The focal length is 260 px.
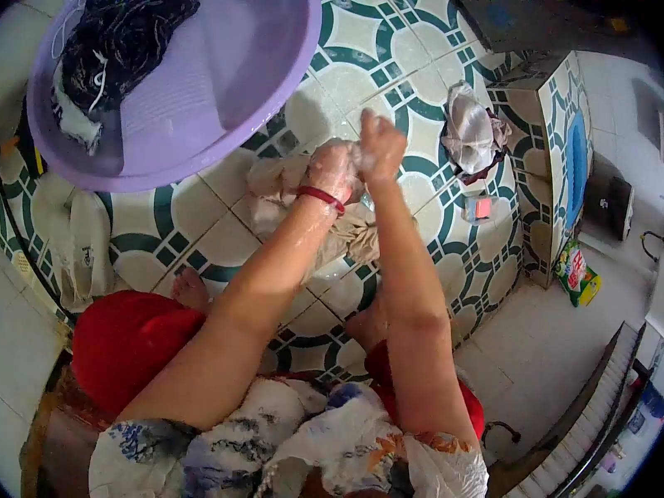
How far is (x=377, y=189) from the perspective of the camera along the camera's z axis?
0.34 meters

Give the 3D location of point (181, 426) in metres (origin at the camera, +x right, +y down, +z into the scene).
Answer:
(-0.114, 0.139, 0.135)

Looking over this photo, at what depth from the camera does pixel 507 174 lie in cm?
67.8

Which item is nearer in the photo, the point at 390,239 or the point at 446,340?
the point at 446,340

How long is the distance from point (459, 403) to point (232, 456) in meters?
0.22

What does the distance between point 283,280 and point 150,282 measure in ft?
1.19

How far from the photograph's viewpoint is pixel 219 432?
146 millimetres

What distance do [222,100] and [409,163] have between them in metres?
0.42

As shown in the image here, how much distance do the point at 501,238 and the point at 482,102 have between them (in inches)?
19.00

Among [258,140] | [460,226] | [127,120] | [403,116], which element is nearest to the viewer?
[127,120]

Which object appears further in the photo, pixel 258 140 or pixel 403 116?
pixel 403 116

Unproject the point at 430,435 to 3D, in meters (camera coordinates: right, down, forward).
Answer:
(0.096, 0.174, 0.180)

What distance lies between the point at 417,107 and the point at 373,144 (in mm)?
309

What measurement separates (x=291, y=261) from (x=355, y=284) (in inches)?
14.02

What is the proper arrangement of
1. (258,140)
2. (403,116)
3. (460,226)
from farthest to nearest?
(460,226) > (403,116) > (258,140)

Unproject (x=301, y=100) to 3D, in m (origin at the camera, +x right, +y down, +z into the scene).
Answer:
(-0.055, -0.288, 0.433)

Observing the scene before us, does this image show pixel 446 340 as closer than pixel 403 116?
Yes

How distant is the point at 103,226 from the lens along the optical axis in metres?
0.35

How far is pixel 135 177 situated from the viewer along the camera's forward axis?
0.26 m

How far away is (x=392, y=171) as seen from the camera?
13.30 inches

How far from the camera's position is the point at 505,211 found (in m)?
0.74

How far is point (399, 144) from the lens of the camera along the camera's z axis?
1.057 ft

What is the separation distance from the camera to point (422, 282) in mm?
316
